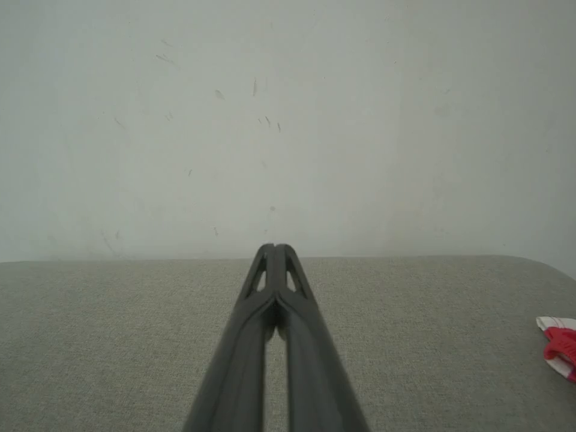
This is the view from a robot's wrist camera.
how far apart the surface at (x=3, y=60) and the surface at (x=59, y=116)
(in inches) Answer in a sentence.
Between the surface at (x=3, y=60) and the surface at (x=59, y=116), the distance is 5.2 inches.
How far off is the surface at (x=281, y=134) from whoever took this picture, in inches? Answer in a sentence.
The camera is separated from the surface at (x=281, y=134) by 19.9 inches.
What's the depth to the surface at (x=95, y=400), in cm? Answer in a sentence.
The surface at (x=95, y=400) lies at roughly 24.4 centimeters from the camera.
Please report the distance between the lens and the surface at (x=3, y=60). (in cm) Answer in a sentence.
The depth of the surface at (x=3, y=60) is 48.8 centimeters.
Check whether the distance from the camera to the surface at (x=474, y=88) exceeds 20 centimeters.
yes
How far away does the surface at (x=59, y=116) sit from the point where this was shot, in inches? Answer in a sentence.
From the lens, the surface at (x=59, y=116) is about 20.6 inches away.
